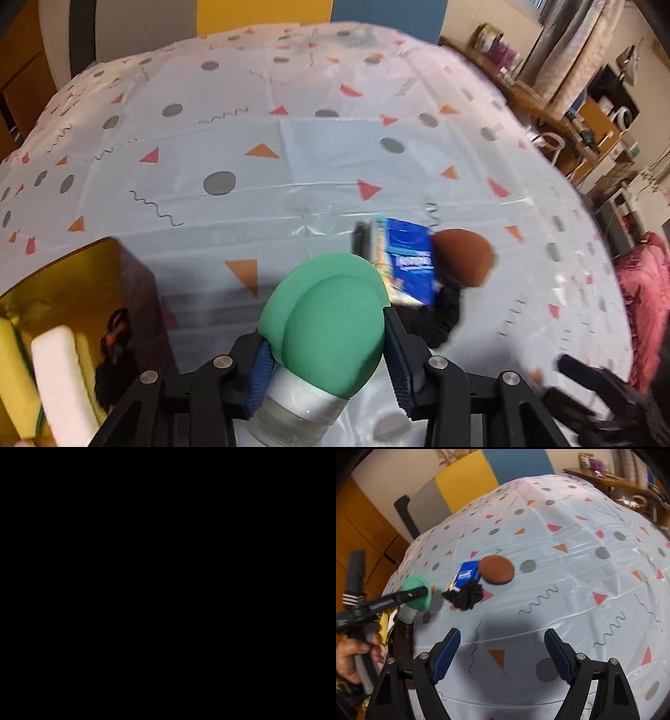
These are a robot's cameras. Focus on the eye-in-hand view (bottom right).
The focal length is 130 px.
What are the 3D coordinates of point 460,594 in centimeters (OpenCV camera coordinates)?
(-7.1, 0.0, 21.1)

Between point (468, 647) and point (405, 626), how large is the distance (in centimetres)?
18.2

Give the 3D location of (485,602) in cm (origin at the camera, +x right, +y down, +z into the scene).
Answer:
(-2.9, 1.2, 21.9)

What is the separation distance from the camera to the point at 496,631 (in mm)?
184

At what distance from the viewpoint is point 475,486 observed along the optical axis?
1.936ft

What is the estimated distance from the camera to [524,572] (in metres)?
0.22

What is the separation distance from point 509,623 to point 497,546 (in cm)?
18.2

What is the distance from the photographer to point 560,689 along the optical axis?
0.363 feet

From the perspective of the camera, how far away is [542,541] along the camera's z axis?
0.23 meters

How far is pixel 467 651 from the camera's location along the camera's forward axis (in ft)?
0.60

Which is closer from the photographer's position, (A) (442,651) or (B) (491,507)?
(A) (442,651)

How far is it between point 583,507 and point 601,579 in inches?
9.12

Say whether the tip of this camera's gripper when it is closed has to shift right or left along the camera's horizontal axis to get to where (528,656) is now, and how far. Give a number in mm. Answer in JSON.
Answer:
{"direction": "right", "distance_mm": 33}

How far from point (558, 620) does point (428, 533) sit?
0.84 m

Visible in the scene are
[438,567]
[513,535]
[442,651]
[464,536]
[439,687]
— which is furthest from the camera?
[464,536]

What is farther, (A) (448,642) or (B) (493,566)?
(B) (493,566)

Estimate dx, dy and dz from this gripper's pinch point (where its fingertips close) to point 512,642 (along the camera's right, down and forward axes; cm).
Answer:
(1.3, 2.9, 3.8)

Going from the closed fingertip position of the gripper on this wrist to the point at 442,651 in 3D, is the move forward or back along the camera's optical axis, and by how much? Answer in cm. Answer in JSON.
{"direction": "back", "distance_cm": 5.2}

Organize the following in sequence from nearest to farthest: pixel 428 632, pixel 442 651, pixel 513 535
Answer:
pixel 442 651, pixel 428 632, pixel 513 535

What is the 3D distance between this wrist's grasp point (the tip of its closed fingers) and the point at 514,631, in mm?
51

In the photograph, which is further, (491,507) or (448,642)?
(491,507)

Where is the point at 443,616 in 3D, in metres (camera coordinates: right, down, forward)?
(-0.121, 0.044, 0.239)

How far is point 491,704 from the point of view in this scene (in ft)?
0.42

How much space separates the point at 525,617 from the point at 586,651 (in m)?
0.10

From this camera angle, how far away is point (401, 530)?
103.9 centimetres

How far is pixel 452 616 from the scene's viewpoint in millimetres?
229

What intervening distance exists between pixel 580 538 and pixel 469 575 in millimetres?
226
